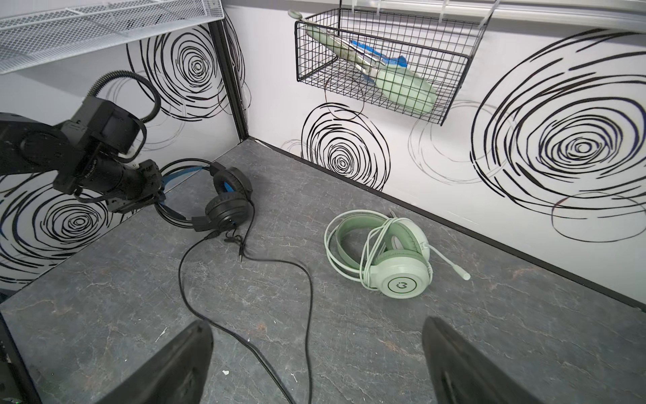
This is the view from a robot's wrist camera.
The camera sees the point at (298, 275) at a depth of 49.5 centimetres.
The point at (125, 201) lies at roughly 41.0 centimetres from the camera.
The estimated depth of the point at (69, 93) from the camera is 48.4 centimetres.
